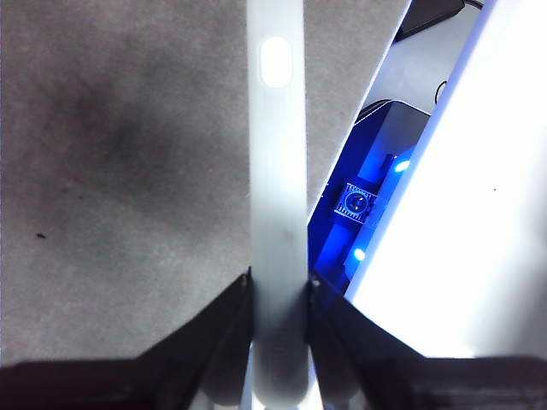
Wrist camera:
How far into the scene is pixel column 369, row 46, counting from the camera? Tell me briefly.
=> Somewhere near 260mm.
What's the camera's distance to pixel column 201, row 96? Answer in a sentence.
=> Its depth is about 254mm.
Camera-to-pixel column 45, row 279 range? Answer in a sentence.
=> It's roughly 252mm from the lens.
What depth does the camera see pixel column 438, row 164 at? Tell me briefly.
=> Roughly 264mm.
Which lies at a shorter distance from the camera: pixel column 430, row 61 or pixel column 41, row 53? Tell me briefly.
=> Going with pixel column 41, row 53.
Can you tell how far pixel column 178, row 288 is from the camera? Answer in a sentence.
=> I'd say 256mm.
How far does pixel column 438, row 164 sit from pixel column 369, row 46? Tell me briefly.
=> About 92mm.
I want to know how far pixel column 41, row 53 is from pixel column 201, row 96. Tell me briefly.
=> Estimated: 104mm.
